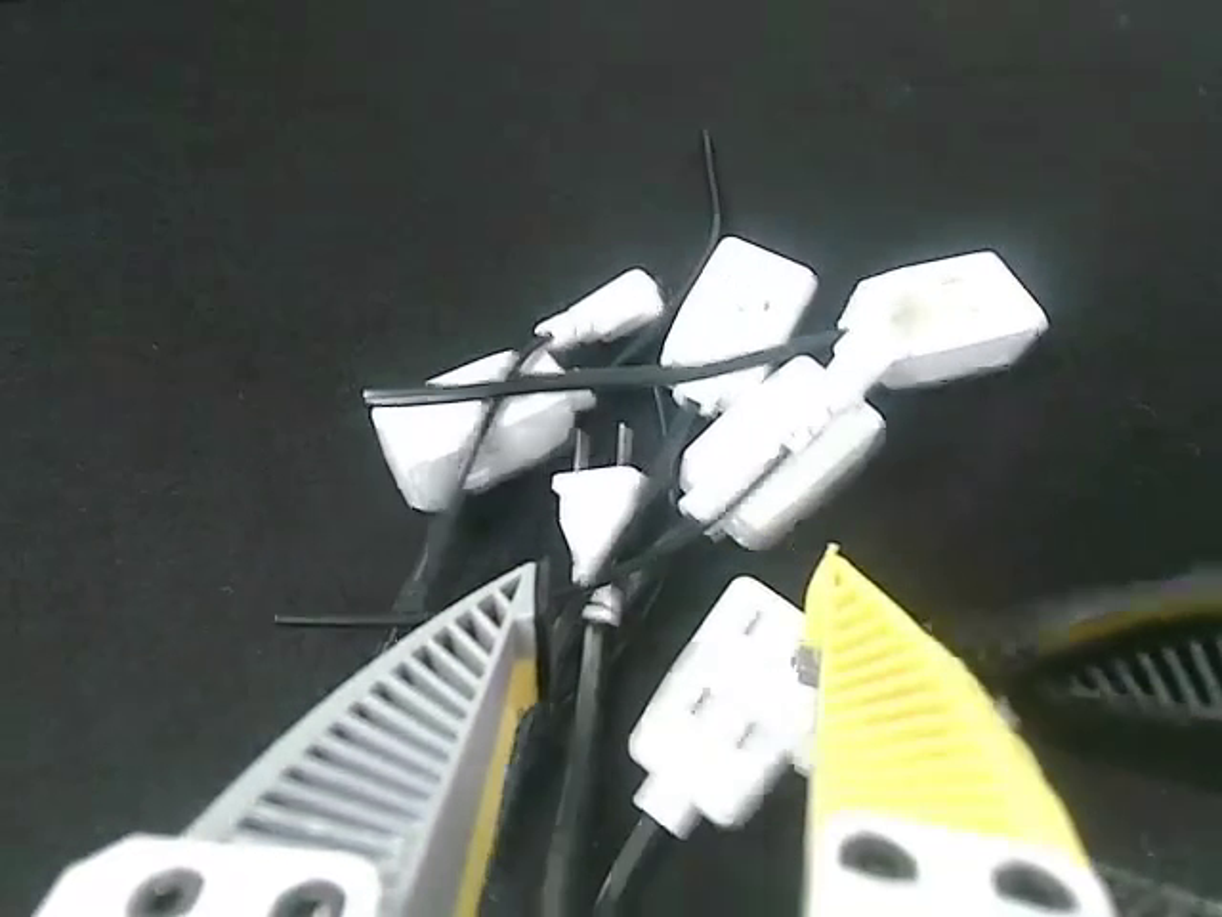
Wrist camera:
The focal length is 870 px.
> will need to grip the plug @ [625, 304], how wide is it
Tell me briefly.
Probably around 1.4 centimeters.
